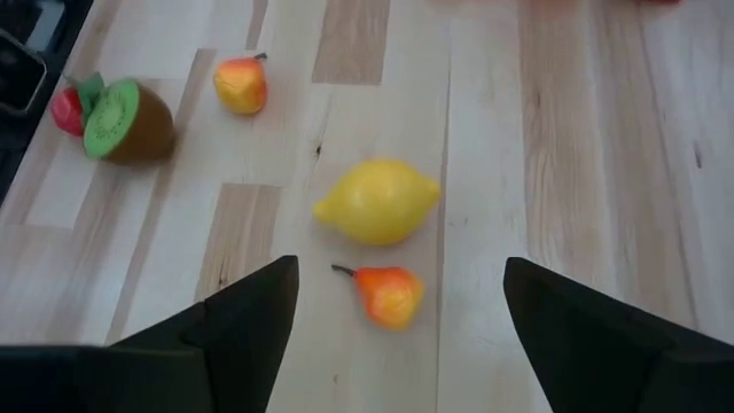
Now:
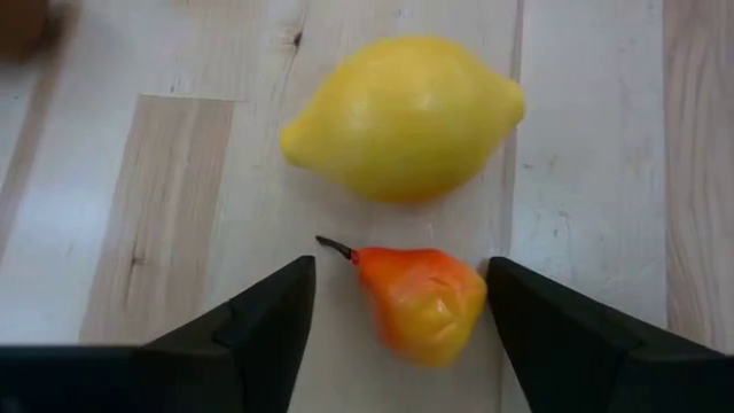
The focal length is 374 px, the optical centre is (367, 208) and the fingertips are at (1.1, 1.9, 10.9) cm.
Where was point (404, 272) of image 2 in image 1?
[380, 278]
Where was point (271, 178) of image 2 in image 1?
[303, 231]
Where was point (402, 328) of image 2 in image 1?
[378, 307]
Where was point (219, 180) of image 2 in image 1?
[272, 232]
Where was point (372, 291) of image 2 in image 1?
[363, 290]
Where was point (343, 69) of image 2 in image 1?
[349, 175]
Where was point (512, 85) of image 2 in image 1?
[432, 183]
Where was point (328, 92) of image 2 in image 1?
[340, 187]
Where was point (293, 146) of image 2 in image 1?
[320, 215]
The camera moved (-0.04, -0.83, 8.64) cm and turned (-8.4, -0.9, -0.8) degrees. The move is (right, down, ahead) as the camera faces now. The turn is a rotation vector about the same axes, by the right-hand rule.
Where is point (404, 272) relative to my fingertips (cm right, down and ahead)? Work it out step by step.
Match in image 1: (380, 278)
Lens distortion: small
Without the rotation = (380, 278) rotated by (8.4, 0.9, 0.8) degrees = (385, 223)
Shift in y = 223 - 272 = -49 px
Pixels from centre = 223 - 208 = 15 px
Depth = (focal length · move down - pixels from centre · move ahead) / shift = (374 · (-0.83) - 15 · 8.64) / (-49) = (-310.42 - 129.6) / (-49) = -440.02 / (-49) = 9.0 cm
Right of the camera = (x - centre x) · depth / focal length = (404 - 367) · 9.0 / 374 = 0.9 cm
Down from the camera = (y - centre y) · depth / focal length = (272 - 208) · 9.0 / 374 = 1.5 cm
Offset = (right, down, depth) - fingertips = (0.9, 1.5, 9.0) - (1.1, 1.9, 10.9) = (-0.2, -0.4, -1.9) cm
Between the fingers? yes
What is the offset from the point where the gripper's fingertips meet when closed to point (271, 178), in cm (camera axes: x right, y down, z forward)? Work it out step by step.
Match in image 1: (303, 231)
Lens distortion: small
Without the rotation = (303, 231) rotated by (8.4, 0.9, 0.8) degrees = (309, 175)
Shift in x = 309 - 271 = 38 px
Pixels from centre = 309 - 367 = -58 px
Depth = (focal length · move right - pixels from centre · move ahead) / shift = (374 · (-0.04) - (-58) · 8.64) / 38 = (-14.96 - (-501.12)) / 38 = 486.16 / 38 = 12.8 cm
Right of the camera = (x - centre x) · depth / focal length = (271 - 367) · 12.8 / 374 = -3.3 cm
Down from the camera = (y - centre y) · depth / focal length = (178 - 208) · 12.8 / 374 = -1.0 cm
Offset = (right, down, depth) - fingertips = (-3.3, -1.0, 12.8) - (1.1, 1.9, 10.9) = (-4.4, -2.9, 1.9) cm
Between the fingers? no
